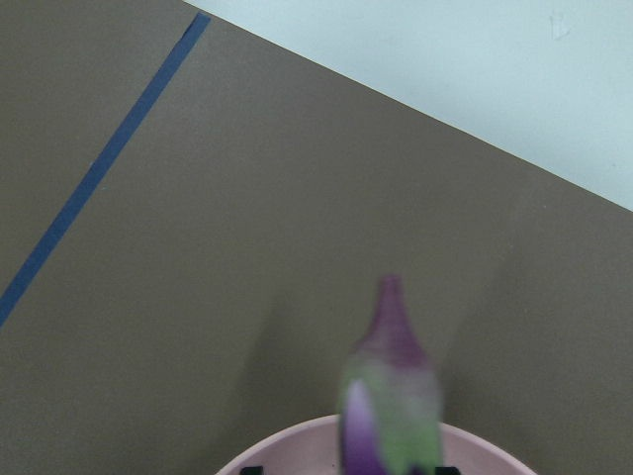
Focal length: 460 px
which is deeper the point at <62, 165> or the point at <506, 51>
the point at <506, 51>
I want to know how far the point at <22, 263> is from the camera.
10.2in
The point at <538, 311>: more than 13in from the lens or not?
nope
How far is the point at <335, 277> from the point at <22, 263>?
7.0in
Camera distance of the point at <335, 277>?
9.4in
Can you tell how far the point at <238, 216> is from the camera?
9.9in
